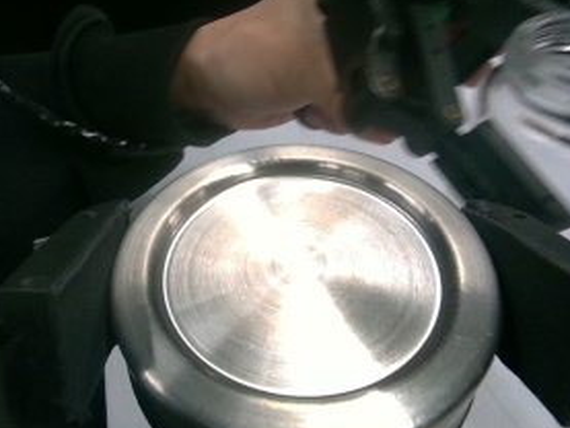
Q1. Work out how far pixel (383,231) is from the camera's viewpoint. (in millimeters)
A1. Around 87 millimeters.

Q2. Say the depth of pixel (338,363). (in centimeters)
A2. The camera is 7.0 centimeters from pixel (338,363).

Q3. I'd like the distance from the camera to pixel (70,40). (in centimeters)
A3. The depth is 22.6 centimeters.

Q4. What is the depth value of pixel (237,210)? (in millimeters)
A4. Maybe 88 millimeters.

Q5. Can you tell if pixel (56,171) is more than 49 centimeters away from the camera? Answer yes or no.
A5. no

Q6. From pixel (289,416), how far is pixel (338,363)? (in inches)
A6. Roughly 0.5 inches.

